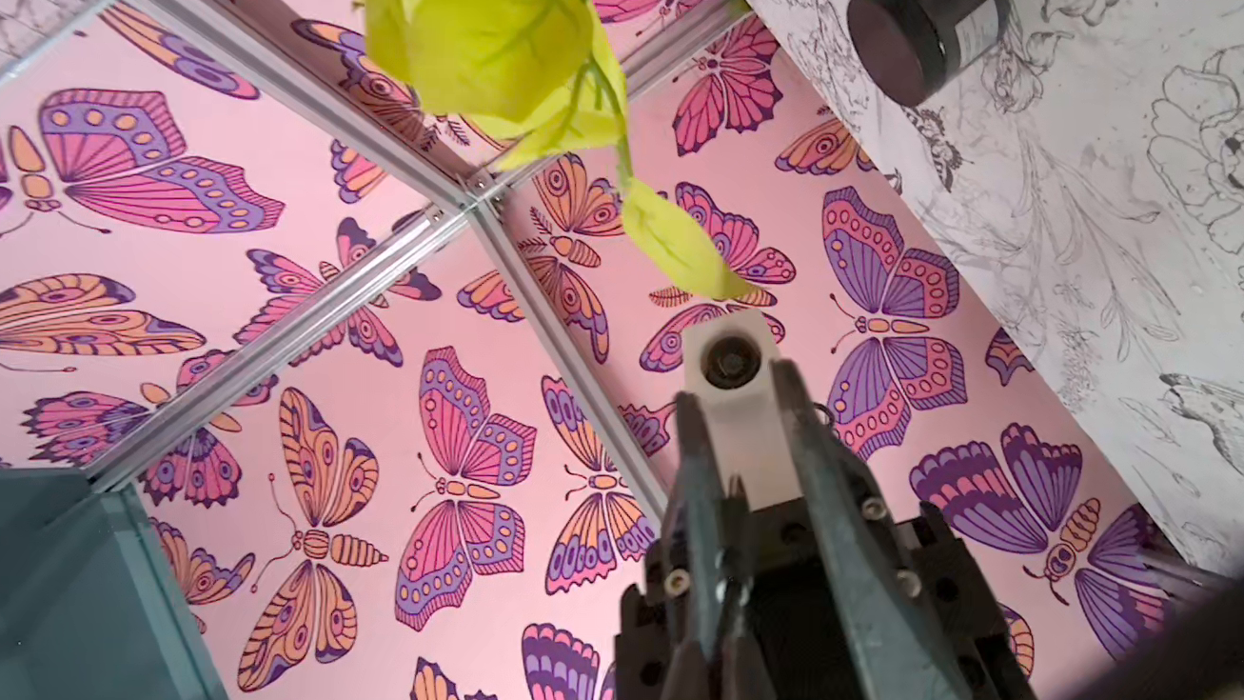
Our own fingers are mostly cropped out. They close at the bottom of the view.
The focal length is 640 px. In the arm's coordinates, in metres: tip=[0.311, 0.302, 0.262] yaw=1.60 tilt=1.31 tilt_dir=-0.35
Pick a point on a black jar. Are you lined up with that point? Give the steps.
Black jar: at (930, 12)
Spot straight below the gripper: right of the picture
Offset right in the picture ≈ -0.097 m
Offset up in the picture ≈ -0.245 m
Picture right, in the arm's axes = (cos(yaw), sin(yaw)) = (cos(1.60), sin(1.60)) = (-0.029, 1.000)
Picture up, in the arm's axes = (-sin(yaw), cos(yaw)) = (-1.000, -0.029)
Move = offset right × picture right + offset up × picture up = -0.097 × (-0.029, 1.000) + (-0.245) × (-1.000, -0.029) = (0.248, -0.090) m
Goal = tip + move = (0.311, 0.302) + (0.248, -0.090) = (0.559, 0.212) m
Length of the move = √(0.248² + (-0.090)²) = 0.264 m
Lined up (within 0.02 m)? 0.264 ≥ 0.02, so no
